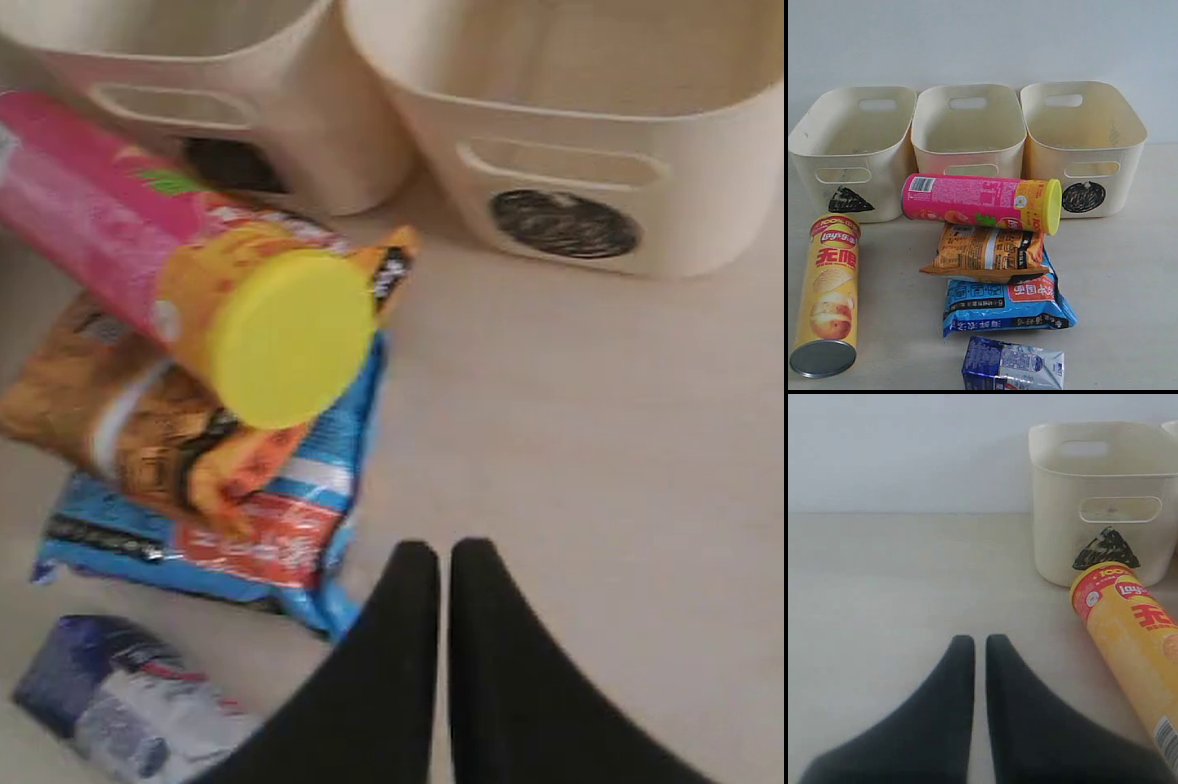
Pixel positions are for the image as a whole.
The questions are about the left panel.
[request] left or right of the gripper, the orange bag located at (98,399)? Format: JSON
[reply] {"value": "left"}
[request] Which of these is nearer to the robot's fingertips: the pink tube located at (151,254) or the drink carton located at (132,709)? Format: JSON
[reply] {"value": "pink tube"}
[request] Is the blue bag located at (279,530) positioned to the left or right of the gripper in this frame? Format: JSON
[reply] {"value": "left"}
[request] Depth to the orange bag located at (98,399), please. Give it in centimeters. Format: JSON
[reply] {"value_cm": 35.2}
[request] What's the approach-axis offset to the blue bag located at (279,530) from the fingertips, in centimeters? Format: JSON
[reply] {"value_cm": 21.1}
